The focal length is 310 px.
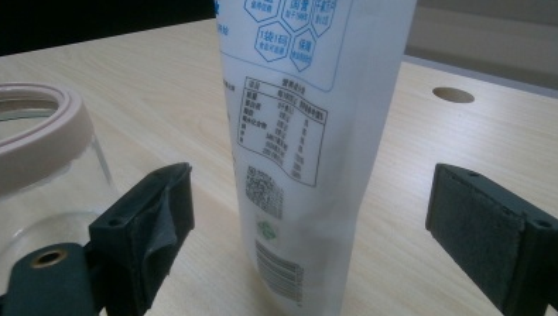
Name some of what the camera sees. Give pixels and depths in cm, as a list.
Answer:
- jar (31, 172): 11.5 cm
- pouch (304, 130): 9.9 cm

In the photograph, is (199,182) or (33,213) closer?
(33,213)

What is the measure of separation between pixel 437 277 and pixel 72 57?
54.9 centimetres

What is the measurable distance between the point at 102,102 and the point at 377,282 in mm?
341

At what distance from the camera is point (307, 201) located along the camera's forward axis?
4.20 inches

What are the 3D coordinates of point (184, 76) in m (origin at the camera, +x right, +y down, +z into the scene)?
(-0.126, -0.108, 0.410)

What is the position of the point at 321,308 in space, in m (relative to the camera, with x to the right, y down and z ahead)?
(0.019, 0.068, 0.138)

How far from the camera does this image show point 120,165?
25.5 centimetres

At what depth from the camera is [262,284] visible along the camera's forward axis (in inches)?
6.64

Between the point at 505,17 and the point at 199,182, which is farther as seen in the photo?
the point at 505,17

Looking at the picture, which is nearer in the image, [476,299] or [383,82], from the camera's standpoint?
[383,82]

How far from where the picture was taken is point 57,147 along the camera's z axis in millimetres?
122

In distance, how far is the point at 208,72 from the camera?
0.422 metres

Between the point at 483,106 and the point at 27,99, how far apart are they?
0.411 m

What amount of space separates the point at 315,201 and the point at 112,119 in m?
0.288

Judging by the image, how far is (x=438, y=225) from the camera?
9.3 cm

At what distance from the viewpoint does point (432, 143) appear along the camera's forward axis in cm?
28.5

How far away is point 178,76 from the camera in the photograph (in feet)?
1.343
